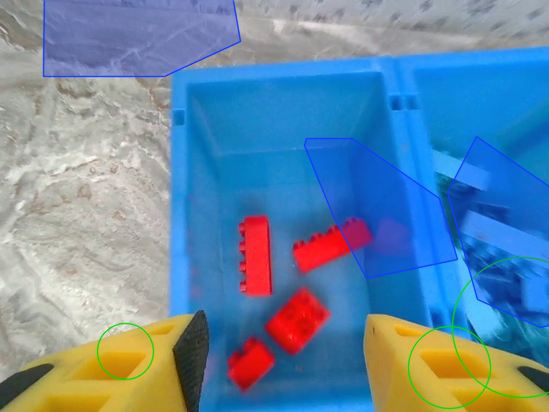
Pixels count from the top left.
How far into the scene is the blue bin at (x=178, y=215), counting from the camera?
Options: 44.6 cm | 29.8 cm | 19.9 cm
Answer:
19.9 cm
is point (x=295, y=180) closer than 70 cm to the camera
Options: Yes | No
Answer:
Yes
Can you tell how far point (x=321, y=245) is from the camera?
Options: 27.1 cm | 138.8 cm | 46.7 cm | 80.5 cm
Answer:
27.1 cm
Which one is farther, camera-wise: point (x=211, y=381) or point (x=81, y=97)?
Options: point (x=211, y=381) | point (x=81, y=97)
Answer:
point (x=81, y=97)
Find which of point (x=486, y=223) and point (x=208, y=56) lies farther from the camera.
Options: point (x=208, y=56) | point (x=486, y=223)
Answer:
point (x=208, y=56)
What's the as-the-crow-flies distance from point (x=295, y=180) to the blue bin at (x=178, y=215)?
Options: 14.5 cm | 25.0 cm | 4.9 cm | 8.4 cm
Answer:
14.5 cm
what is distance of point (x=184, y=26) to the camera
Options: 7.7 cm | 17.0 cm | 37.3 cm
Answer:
37.3 cm
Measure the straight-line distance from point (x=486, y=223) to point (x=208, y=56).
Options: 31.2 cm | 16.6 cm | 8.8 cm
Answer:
31.2 cm
